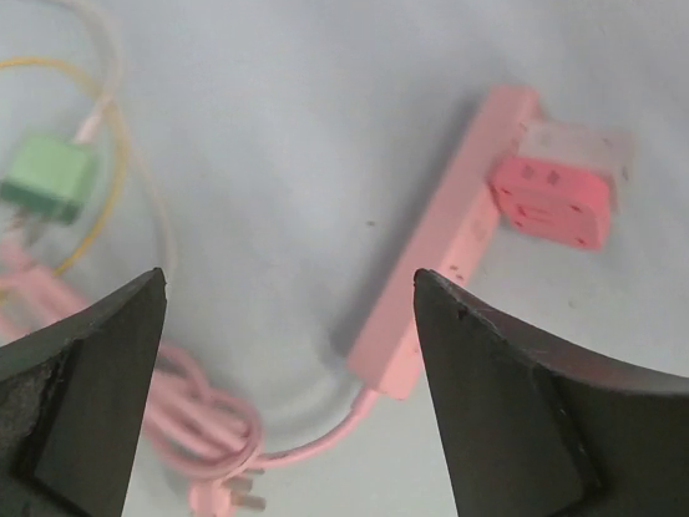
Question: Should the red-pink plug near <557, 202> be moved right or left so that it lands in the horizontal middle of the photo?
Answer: Left.

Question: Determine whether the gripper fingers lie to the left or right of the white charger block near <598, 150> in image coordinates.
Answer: Left.

